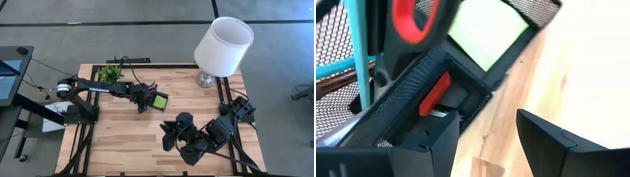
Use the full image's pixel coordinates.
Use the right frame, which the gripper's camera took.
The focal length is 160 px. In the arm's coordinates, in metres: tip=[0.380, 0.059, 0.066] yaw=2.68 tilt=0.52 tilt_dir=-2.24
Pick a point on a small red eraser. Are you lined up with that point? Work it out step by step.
Small red eraser: at (434, 92)
Where the gripper would land: (476, 116)
Offset right in the picture ≈ -0.044 m
Offset up in the picture ≈ 0.025 m
Picture right, in the arm's axes = (cos(yaw), sin(yaw)) = (cos(2.68), sin(2.68)) = (-0.895, 0.445)
Picture up, in the arm's axes = (-sin(yaw), cos(yaw)) = (-0.445, -0.895)
Move = offset right · picture right + offset up · picture up = -0.044 · (-0.895, 0.445) + 0.025 · (-0.445, -0.895) = (0.028, -0.042) m
Goal = tip + move = (0.380, 0.059) + (0.028, -0.042) = (0.408, 0.017) m
Length of the move = √(0.028² + (-0.042)²) = 0.050 m
Lined up (within 0.02 m)? 0.050 ≥ 0.02, so no
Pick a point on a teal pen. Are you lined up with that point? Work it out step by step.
Teal pen: at (362, 54)
Where the gripper would land: (476, 116)
Offset right in the picture ≈ -0.076 m
Offset up in the picture ≈ 0.037 m
Picture right, in the arm's axes = (cos(yaw), sin(yaw)) = (cos(2.68), sin(2.68)) = (-0.895, 0.445)
Picture up, in the arm's axes = (-sin(yaw), cos(yaw)) = (-0.445, -0.895)
Move = offset right · picture right + offset up · picture up = -0.076 · (-0.895, 0.445) + 0.037 · (-0.445, -0.895) = (0.052, -0.067) m
Goal = tip + move = (0.380, 0.059) + (0.052, -0.067) = (0.432, -0.008) m
Length of the move = √(0.052² + (-0.067)²) = 0.085 m
Lined up (within 0.02 m)? 0.085 ≥ 0.02, so no
